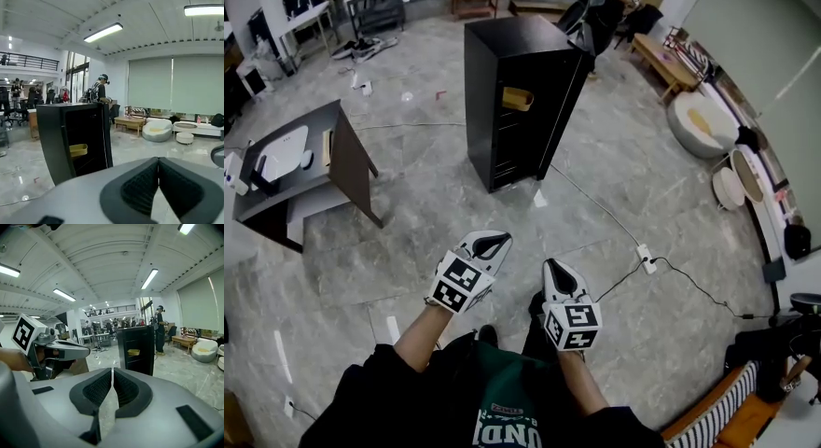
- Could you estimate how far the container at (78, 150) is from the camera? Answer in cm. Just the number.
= 79
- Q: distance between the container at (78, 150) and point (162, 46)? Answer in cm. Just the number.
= 344
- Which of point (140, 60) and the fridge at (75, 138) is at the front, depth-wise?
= fridge at (75, 138)
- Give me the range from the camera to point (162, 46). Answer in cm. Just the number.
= 260
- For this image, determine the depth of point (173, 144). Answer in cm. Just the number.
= 210
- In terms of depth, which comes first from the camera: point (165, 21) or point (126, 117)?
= point (165, 21)
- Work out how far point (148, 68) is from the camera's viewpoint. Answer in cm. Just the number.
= 331
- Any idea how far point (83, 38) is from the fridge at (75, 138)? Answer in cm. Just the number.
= 330
